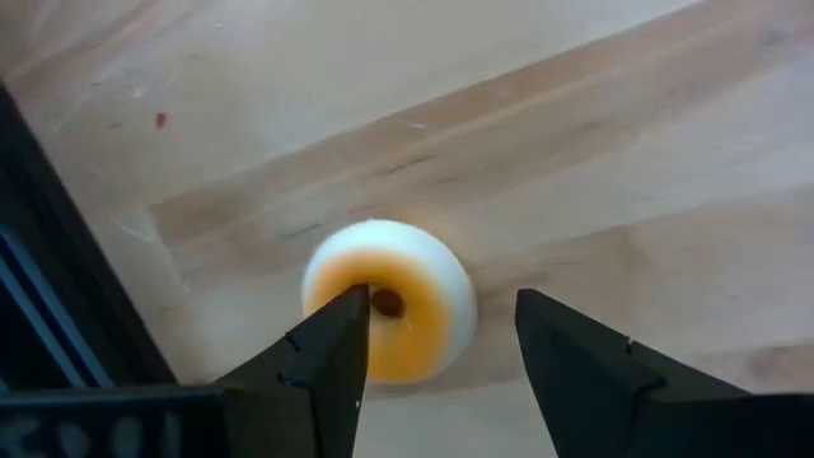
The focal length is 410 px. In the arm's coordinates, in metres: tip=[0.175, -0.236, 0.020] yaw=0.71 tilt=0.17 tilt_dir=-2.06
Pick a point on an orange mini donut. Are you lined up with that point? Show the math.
Orange mini donut: at (379, 253)
Where the gripper would land: (451, 283)
Gap right in the picture ≈ -0.021 m
Gap up in the picture ≈ 0.009 m
Picture right, in the arm's axes = (cos(yaw), sin(yaw)) = (cos(0.71), sin(0.71)) = (0.758, 0.652)
Picture up, in the arm's axes = (-sin(yaw), cos(yaw)) = (-0.652, 0.758)
Move = gap right · picture right + gap up · picture up = -0.021 · (0.758, 0.652) + 0.009 · (-0.652, 0.758) = (-0.022, -0.007) m
Goal = tip + move = (0.175, -0.236) + (-0.022, -0.007) = (0.153, -0.243) m
Distance to move = √((-0.022)² + (-0.007)²) = 0.023 m
Lined up (within 0.02 m)? 0.023 ≥ 0.02, so no
